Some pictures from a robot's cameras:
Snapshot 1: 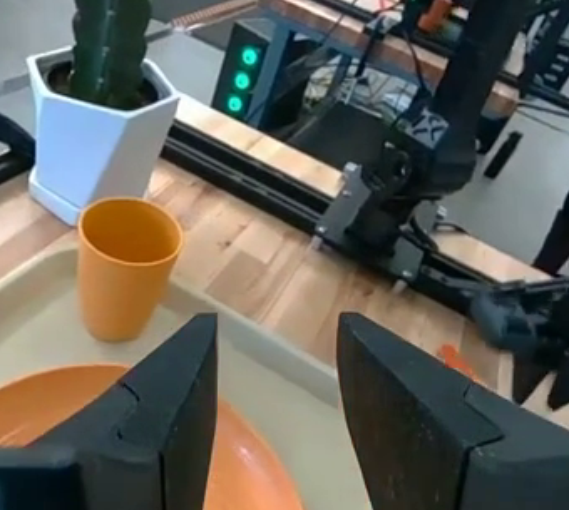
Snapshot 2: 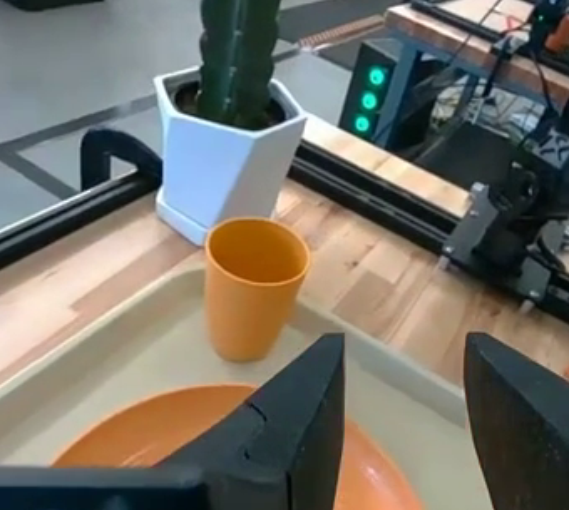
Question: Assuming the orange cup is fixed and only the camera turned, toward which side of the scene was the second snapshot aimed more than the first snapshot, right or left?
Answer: left

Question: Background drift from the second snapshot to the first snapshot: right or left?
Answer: left

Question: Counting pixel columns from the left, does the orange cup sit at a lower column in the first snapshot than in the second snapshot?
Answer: yes

